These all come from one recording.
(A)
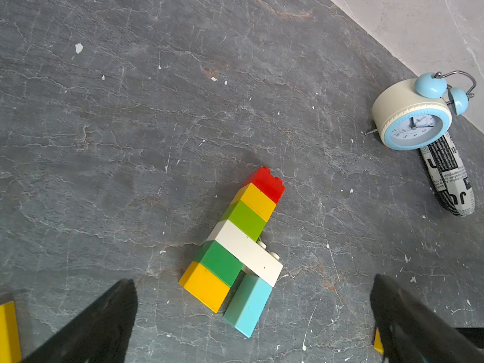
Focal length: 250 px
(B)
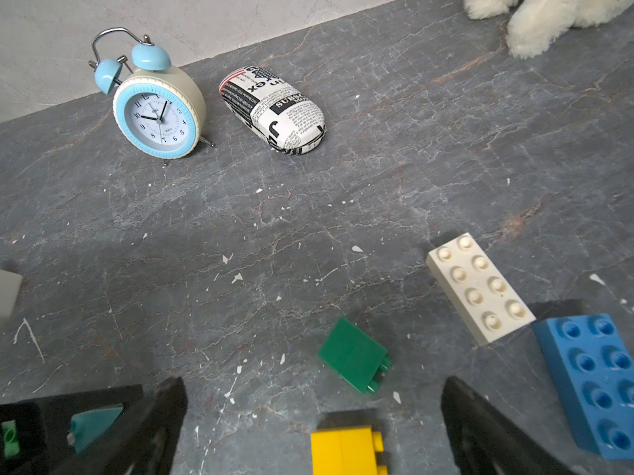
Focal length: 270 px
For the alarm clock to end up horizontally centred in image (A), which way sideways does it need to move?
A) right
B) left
B
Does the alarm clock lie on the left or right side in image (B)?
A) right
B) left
B
